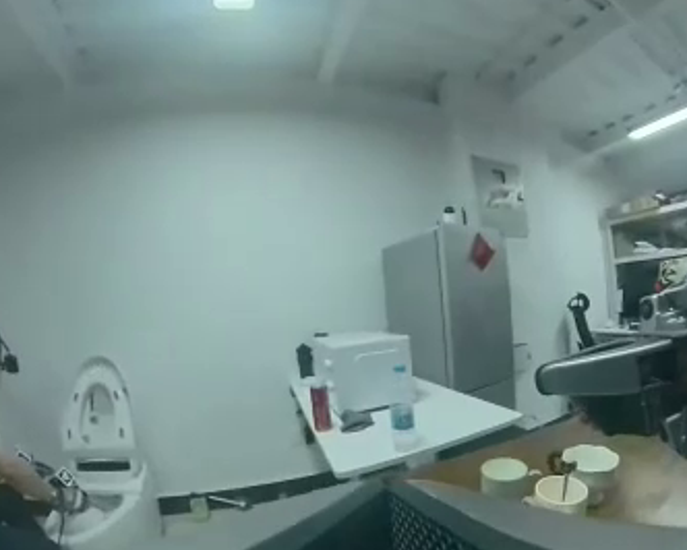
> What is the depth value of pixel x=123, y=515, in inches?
Its depth is about 36.7 in.
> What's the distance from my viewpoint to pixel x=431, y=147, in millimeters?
About 2185 mm from the camera.
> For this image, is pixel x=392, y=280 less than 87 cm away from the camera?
No
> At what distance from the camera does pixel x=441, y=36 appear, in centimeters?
186.1 cm or so.
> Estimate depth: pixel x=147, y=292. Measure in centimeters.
It's 162.4 cm away.
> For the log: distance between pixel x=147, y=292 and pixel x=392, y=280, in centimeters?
~138.2 cm
